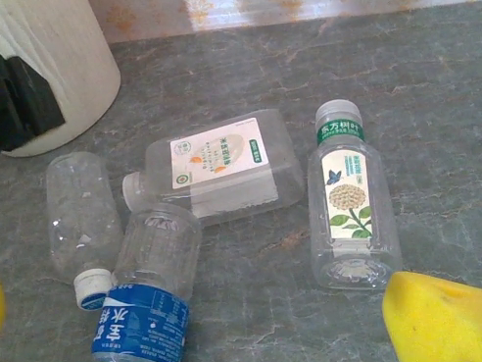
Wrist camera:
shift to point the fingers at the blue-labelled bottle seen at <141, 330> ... Left: 3.4 centimetres, down: 14.8 centimetres.
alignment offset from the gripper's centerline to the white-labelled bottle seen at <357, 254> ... Right: 10.7 centimetres, down: 9.9 centimetres.
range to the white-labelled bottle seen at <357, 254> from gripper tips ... 19.1 centimetres.
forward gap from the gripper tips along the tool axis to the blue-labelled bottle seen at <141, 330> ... 10.5 centimetres.
